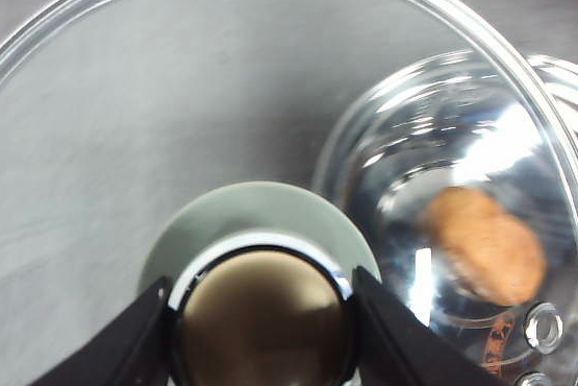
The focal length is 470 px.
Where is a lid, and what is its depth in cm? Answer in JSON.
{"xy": [201, 69], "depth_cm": 51.2}
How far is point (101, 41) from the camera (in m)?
0.535
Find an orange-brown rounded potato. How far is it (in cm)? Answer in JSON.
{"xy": [493, 249], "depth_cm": 33.0}
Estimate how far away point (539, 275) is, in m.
0.333
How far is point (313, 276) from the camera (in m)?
0.090
